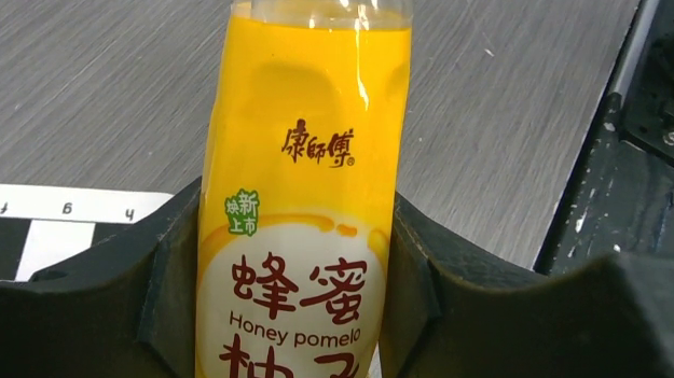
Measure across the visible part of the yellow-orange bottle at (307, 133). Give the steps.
True size ≈ 3.9 cm
Edge pixels: (210, 122), (400, 144)
Size in pixels = √((400 − 210)² + (144 − 122)²) = 191 px
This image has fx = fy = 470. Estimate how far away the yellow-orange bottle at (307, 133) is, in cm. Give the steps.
Distance from the camera = focal length × true size / size in pixels = 470 × 3.9 / 191 = 9.6 cm
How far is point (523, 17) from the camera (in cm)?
41.3
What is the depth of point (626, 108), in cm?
37.3
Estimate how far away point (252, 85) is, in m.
0.089
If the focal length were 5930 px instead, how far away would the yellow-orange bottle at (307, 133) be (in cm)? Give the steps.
Distance from the camera = focal length × true size / size in pixels = 5930 × 3.9 / 191 = 121.1 cm
